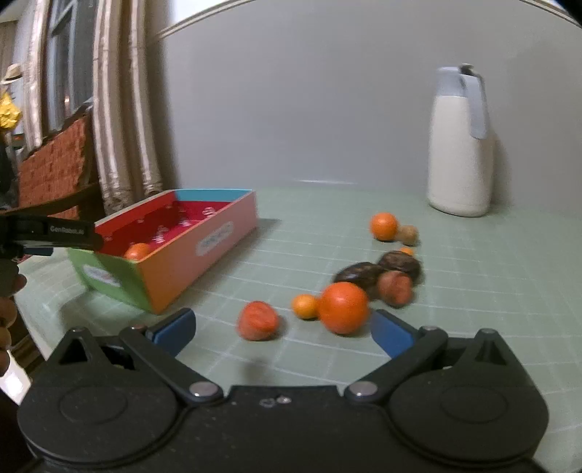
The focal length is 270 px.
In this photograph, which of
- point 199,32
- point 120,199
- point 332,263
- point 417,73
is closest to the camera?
point 332,263

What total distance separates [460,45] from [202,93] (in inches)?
27.04

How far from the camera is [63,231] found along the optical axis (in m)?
0.164

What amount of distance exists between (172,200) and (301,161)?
0.329m

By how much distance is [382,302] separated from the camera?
0.774 feet

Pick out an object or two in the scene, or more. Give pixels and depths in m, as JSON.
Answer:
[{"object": "cream thermos jug", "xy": [460, 145], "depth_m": 0.364}, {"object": "small kumquat-sized fruit", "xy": [306, 306], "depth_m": 0.218}, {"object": "green gridded table", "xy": [473, 291], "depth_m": 0.229}, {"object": "large orange", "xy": [344, 307], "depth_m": 0.189}, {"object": "small brown fruit", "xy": [409, 234], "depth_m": 0.324}]

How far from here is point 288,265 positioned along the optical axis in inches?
12.42

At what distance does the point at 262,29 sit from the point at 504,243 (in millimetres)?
707

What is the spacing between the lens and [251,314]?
0.668 feet

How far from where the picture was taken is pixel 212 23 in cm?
56.3

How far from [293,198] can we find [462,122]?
36.9cm

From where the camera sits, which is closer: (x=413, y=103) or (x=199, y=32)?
(x=413, y=103)

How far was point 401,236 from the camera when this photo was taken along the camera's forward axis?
33.5 centimetres

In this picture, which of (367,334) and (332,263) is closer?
(367,334)

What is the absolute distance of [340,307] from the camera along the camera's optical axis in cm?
19.0

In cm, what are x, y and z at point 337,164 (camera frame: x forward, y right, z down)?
(60.9, 12.2, -19.2)

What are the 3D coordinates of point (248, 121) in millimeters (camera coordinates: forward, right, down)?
(655, -97, -327)

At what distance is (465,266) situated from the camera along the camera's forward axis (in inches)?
10.75
